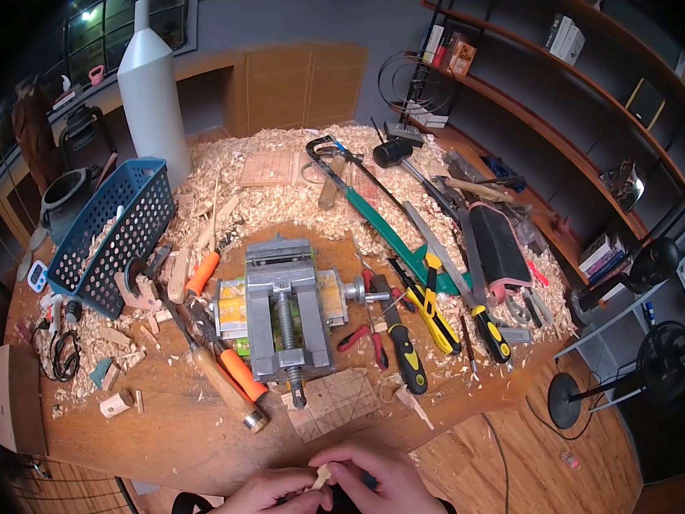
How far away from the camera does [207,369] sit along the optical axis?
0.930 ft

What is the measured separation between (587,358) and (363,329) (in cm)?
151.6

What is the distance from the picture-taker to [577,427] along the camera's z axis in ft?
2.580

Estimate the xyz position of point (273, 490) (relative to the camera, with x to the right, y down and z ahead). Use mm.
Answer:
(-71, 214, 168)

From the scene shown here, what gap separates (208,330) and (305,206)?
0.925ft

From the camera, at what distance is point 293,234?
1.549 ft

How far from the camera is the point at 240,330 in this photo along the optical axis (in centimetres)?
31.7

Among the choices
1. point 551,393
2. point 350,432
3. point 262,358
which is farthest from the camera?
point 551,393

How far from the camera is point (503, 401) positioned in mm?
332

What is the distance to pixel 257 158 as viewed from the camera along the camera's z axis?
0.550m

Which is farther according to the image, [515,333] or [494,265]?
[494,265]

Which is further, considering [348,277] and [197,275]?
[348,277]

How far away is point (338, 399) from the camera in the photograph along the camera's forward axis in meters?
0.305

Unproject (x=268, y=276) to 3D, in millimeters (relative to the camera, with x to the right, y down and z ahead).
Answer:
(-79, 20, 274)

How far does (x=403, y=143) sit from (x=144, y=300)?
61.3cm

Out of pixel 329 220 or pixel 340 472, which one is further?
pixel 329 220

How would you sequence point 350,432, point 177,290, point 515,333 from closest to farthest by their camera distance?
point 350,432 < point 177,290 < point 515,333

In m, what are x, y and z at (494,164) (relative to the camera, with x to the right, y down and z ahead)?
(0.783, -0.511, 1.168)

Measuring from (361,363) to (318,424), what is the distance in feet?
0.356

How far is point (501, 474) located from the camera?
715 millimetres

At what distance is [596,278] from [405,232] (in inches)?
44.23

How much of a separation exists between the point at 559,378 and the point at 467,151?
1.317m

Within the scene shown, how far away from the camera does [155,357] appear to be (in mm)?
302
